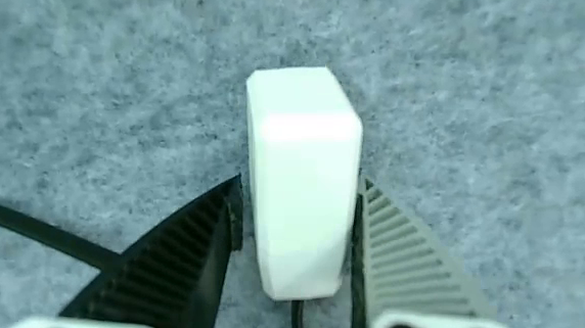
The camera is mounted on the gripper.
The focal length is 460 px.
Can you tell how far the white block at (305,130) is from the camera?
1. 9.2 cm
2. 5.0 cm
1. 9.2 cm
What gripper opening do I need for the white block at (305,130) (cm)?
2.3 cm
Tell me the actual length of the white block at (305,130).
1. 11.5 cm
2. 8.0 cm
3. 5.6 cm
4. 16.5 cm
3. 5.6 cm
